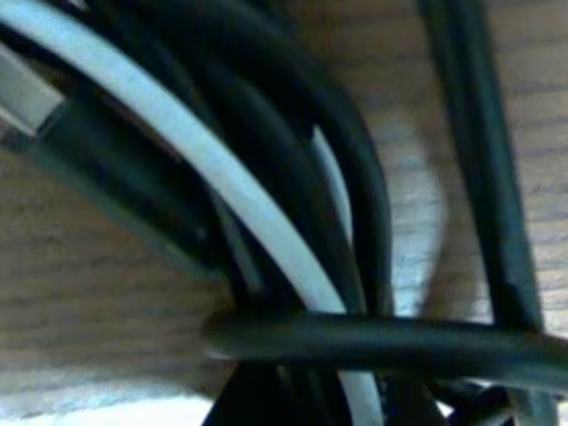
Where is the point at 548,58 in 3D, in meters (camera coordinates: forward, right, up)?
(0.084, 0.035, 0.020)

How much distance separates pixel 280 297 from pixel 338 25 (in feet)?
0.110

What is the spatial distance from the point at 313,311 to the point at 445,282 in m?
0.027

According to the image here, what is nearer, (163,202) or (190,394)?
(163,202)

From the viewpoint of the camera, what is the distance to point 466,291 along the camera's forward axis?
9.8 cm

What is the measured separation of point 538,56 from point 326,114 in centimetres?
3.1

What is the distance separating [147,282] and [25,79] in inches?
1.32

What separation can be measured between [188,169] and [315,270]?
19 millimetres

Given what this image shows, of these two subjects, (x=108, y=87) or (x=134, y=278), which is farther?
(x=134, y=278)

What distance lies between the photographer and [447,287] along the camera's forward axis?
0.318 ft

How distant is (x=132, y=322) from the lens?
3.74 inches

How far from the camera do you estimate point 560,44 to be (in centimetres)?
8.3

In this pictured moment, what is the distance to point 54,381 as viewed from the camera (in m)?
0.098

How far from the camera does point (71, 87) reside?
72 mm

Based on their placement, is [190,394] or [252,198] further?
[190,394]

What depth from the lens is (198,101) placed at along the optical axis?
2.88 inches

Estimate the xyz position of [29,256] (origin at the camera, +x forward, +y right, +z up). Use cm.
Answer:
(9.0, -3.3, -0.5)

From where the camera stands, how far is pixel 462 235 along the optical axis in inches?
3.69

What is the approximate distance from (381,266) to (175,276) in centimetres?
2.8

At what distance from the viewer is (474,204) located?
0.087m

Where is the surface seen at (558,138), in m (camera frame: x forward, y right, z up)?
(0.089, 0.038, 0.010)
